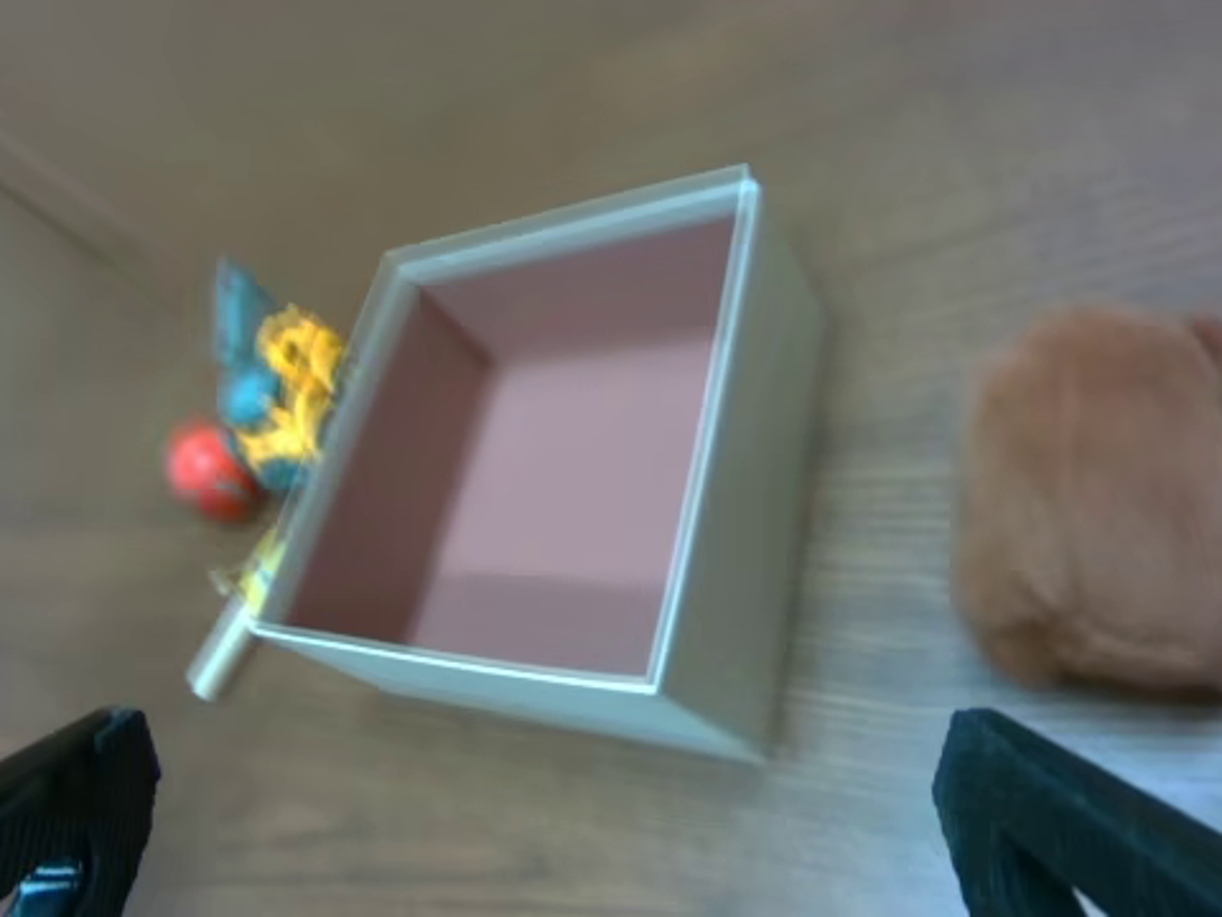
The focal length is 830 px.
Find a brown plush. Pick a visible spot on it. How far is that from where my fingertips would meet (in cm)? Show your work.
Where the fingertips would meet: pixel (533, 758), depth ≈ 9.5 cm
Brown plush: pixel (1129, 569), depth ≈ 20.2 cm
Ahead = object depth - fingertip depth = 20.2 - 9.5 = 10.7 cm
Right of the fingertips ≈ 14.7 cm
Down from the fingertips ≈ -0.7 cm
Straight-line distance = √(ahead² + right² + down²) = √(10.7² + 14.7² + (-0.7)²) = 18.2 cm
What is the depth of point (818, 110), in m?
0.448
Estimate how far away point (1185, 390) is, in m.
0.206
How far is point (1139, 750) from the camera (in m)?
0.238
